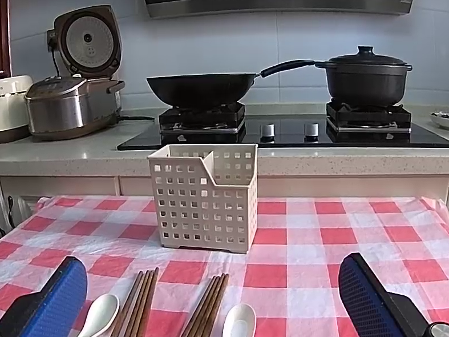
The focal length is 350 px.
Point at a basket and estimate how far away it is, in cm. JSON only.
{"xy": [203, 184], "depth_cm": 48.9}
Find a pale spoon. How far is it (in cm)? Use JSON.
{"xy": [102, 311], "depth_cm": 37.4}
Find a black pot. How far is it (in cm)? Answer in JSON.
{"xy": [365, 79], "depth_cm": 79.5}
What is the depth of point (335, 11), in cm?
109.6
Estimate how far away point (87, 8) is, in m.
1.088
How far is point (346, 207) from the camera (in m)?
0.639
